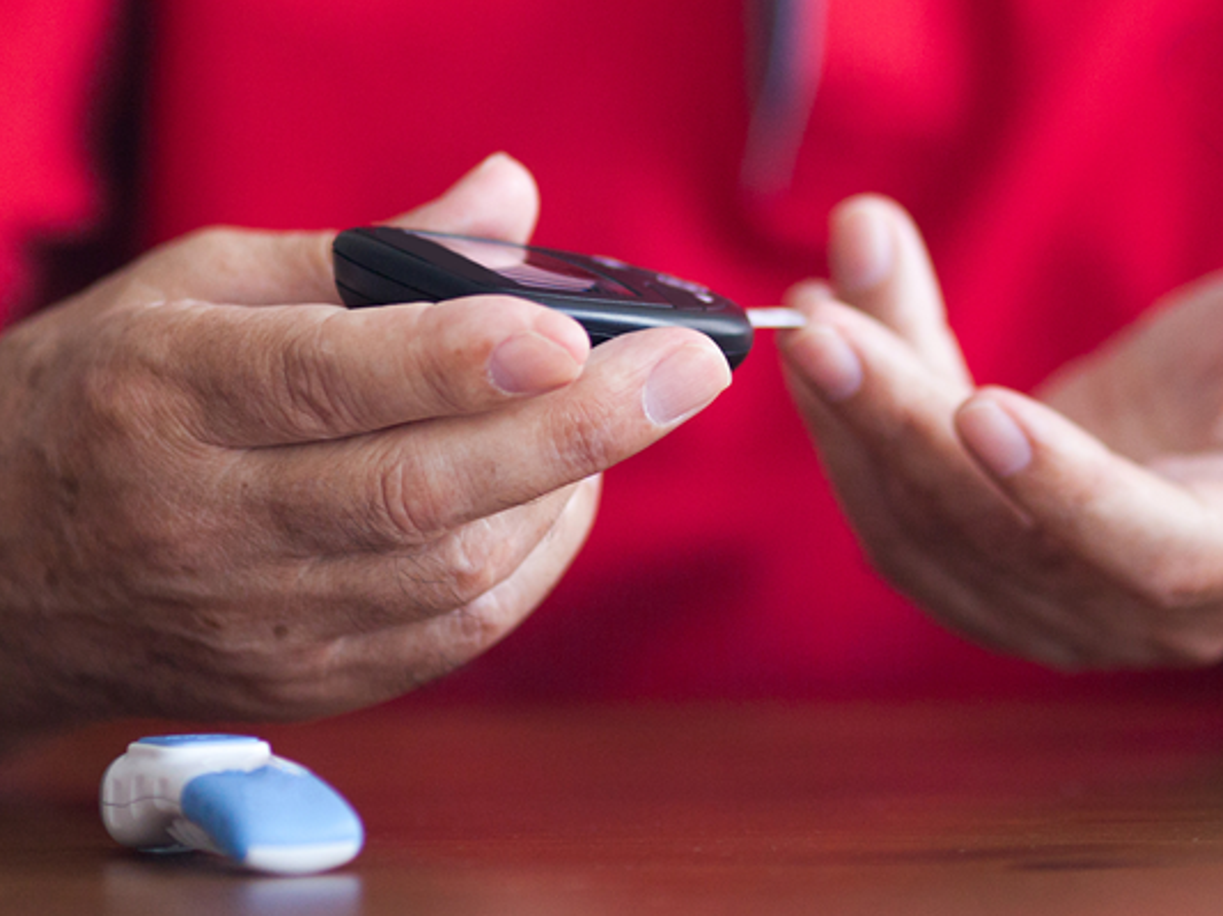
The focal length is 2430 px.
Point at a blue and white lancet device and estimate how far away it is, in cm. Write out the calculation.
Pixel: (226, 804)
Edges: (99, 779), (363, 834)
Apparent size = sqrt((363 - 99)^2 + (834 - 779)^2) = 270 px
Physical size ≈ 5.8 cm
Distance from the camera = focal length * physical size / apparent size = 2430 * 5.8 / 270 = 52.2 cm
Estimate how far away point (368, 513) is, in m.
0.563
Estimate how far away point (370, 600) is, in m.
0.599
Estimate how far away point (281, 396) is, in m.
0.543
